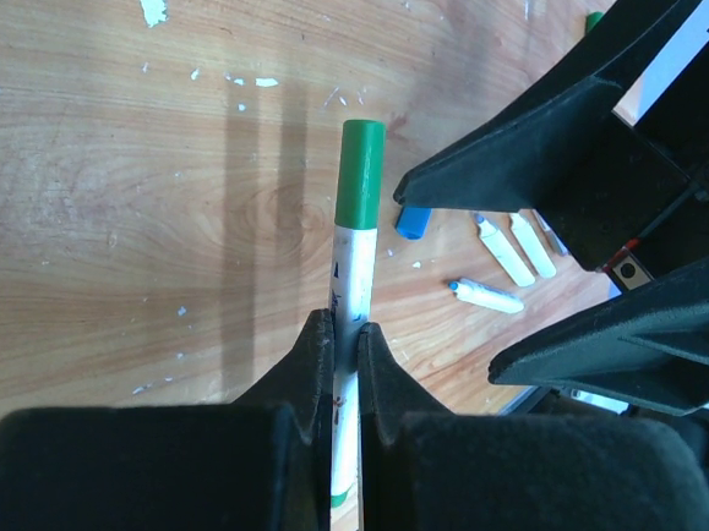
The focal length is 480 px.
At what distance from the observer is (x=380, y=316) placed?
0.231m

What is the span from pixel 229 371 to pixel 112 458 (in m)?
0.138

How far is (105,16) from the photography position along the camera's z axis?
0.117 m

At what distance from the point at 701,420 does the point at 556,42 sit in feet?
1.014

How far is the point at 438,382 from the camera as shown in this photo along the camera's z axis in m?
0.292

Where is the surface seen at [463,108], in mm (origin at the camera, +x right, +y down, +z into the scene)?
(59, -85, 258)

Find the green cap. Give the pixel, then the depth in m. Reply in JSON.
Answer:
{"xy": [360, 175], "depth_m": 0.133}

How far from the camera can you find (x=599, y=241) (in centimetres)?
18.9

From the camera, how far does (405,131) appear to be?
0.727 feet

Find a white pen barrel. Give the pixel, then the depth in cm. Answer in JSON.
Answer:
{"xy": [353, 280], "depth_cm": 13.8}

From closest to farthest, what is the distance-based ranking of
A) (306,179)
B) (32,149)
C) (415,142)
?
(32,149)
(306,179)
(415,142)

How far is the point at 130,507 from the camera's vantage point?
3.0cm

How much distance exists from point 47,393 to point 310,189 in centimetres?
10.7

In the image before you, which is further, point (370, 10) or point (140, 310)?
point (370, 10)

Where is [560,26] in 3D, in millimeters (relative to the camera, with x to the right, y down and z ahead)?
(148, -173, 345)

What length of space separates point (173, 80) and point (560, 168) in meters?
0.148

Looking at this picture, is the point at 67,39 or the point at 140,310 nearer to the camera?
the point at 67,39

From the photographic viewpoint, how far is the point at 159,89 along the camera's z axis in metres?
0.130

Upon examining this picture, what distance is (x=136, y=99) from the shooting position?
0.126 metres
